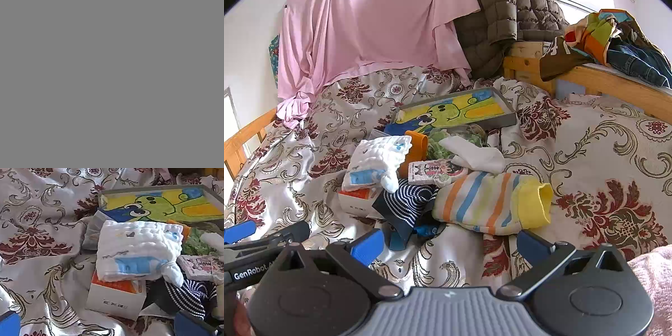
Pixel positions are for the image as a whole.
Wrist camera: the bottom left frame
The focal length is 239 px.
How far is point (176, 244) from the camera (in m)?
0.323
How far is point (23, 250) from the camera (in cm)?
48.9
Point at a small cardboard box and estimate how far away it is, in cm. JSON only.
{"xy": [115, 299], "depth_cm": 31.6}
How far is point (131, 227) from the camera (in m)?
0.354
